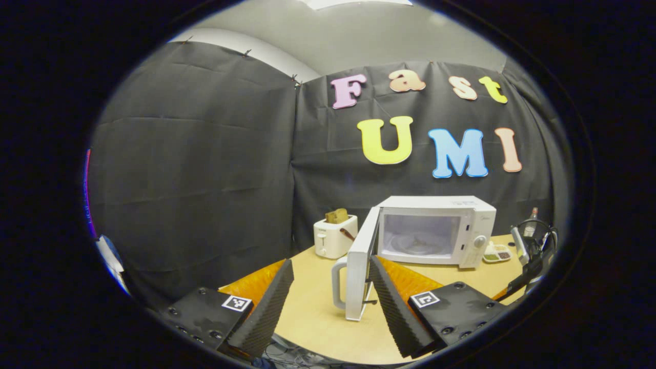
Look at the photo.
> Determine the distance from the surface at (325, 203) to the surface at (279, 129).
About 68.3 centimeters, straight-line.
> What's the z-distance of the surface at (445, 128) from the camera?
Looks like 73.3 centimeters.
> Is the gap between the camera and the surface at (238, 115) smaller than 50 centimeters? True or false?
False
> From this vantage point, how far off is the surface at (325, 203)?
About 111.2 centimeters.
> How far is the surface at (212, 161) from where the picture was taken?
The camera is 69.3 centimeters from the surface at (212, 161).
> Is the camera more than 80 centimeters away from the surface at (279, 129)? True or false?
True
